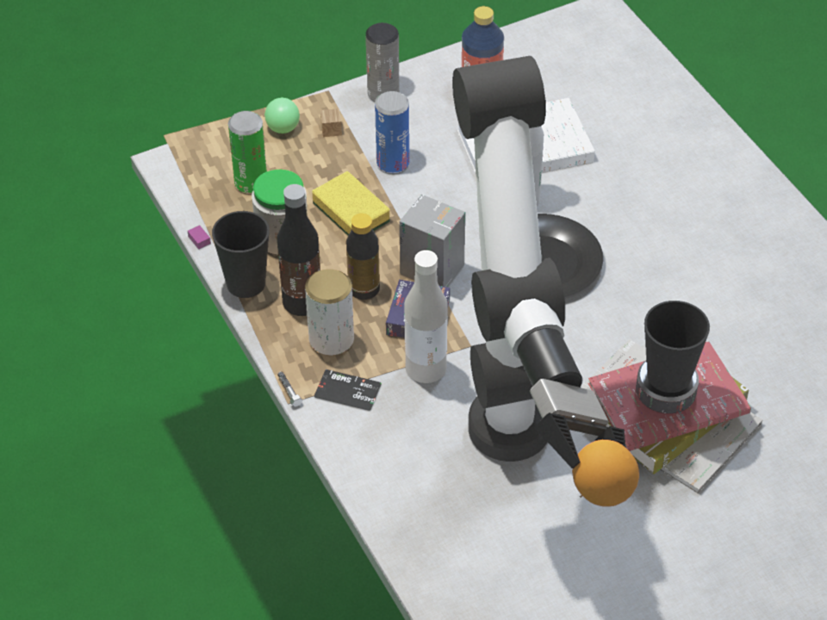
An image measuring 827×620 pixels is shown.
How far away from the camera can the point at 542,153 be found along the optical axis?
113.51 inches

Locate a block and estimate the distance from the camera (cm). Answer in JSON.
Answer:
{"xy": [199, 237], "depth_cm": 290.0}

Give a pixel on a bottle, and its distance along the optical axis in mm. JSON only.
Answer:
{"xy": [363, 257], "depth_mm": 2762}

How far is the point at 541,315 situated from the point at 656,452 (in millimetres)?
401

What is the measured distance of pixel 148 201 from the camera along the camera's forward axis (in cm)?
399.4

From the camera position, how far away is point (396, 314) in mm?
2773

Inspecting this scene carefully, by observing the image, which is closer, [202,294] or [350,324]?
[350,324]

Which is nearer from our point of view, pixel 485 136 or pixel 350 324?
pixel 485 136

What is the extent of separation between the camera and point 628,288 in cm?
284.6

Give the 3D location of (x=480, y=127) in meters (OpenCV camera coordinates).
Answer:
(0.081, -0.223, 2.308)

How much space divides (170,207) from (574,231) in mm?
630

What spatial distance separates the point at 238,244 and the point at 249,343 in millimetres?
159

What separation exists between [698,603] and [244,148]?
0.99m

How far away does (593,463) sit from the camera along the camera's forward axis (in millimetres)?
2149

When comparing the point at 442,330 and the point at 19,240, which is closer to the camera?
the point at 442,330

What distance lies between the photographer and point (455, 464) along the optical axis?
8.628 ft

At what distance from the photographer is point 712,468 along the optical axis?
8.563 ft

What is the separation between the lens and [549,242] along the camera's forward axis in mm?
2903

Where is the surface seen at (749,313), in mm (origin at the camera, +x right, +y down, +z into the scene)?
(498, 6, 2811)
